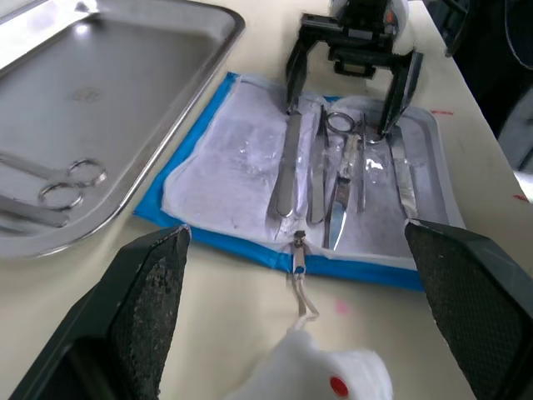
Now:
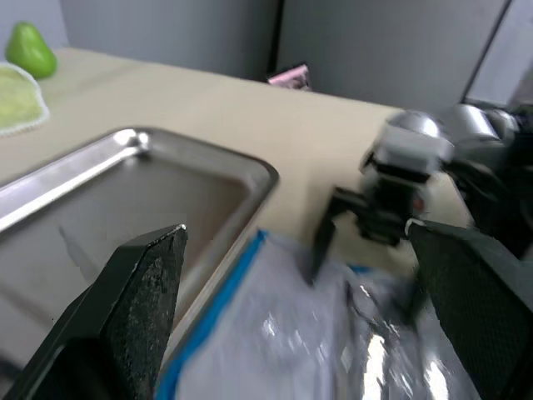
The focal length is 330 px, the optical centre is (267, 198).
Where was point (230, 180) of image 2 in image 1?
[193, 34]
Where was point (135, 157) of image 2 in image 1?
[84, 22]
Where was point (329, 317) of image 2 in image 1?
[304, 136]
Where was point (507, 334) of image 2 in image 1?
on the gripper
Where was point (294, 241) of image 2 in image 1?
[266, 79]
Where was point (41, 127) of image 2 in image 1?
out of view
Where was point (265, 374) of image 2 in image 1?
[246, 183]
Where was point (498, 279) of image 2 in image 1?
on the gripper
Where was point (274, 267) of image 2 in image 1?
[247, 102]
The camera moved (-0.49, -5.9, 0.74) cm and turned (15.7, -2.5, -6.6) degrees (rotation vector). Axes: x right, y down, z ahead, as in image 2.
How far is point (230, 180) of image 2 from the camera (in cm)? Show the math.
Match in image 1: (193, 34)
Lens distortion: small
Corrected for the turn = (193, 34) rotated by (-15.7, 2.5, 6.6) degrees = (227, 130)
Parallax in y = 130 − 180 = -50 px
Pixels from centre = 130 − 198 = -68 px
Depth = (focal length × move down − pixels from centre × move ahead) / parallax = (330 × (-5.9) − (-68) × 0.74) / (-50) = (-1947 − (-50.32)) / (-50) = -1896.68 / (-50) = 37.9 cm
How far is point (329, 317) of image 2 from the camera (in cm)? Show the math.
Match in image 1: (304, 136)
Lens distortion: small
Corrected for the turn = (304, 136) rotated by (-15.7, 2.5, 6.6) degrees = (320, 232)
Parallax in y = 232 − 317 = -85 px
Pixels from centre = 232 − 198 = 34 px
Depth = (focal length × move down − pixels from centre × move ahead) / parallax = (330 × (-5.9) − 34 × 0.74) / (-85) = (-1947 − 25.16) / (-85) = -1972.16 / (-85) = 23.2 cm
